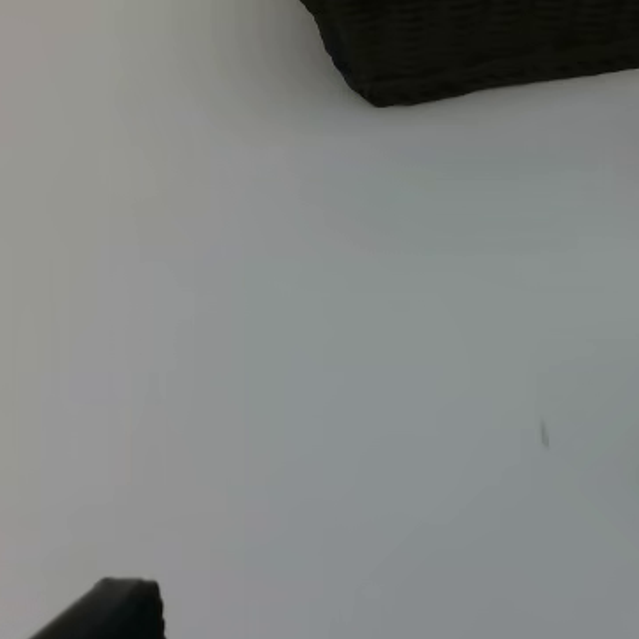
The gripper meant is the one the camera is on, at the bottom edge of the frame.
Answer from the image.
sideways alignment to the dark basket seen at (433, 9) - 0.007 metres to the left
the dark basket seen at (433, 9) forward separation from the jaw tips along the gripper's axis - 0.362 metres
Gripper-view vertical move to the dark basket seen at (433, 9) - up
